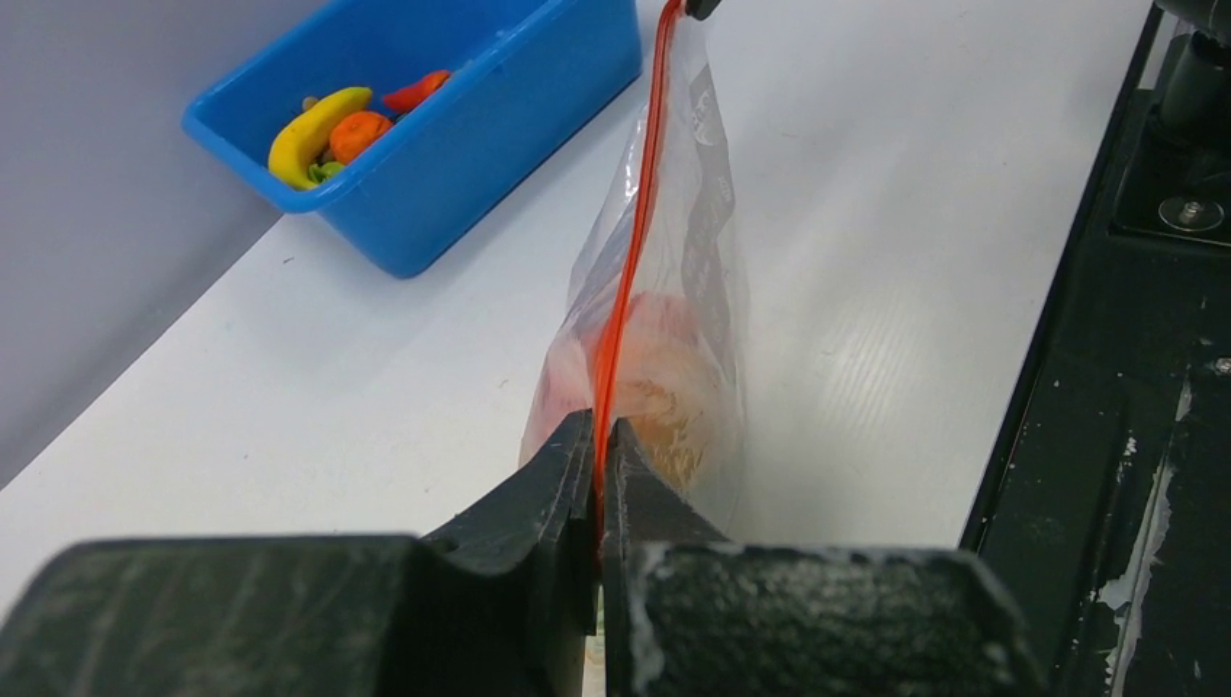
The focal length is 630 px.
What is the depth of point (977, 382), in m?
0.36
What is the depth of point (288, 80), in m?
0.65
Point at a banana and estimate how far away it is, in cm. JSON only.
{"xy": [301, 141], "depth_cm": 61.5}
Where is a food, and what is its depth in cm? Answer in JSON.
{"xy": [356, 131], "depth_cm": 62.0}
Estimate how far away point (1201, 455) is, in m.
0.30
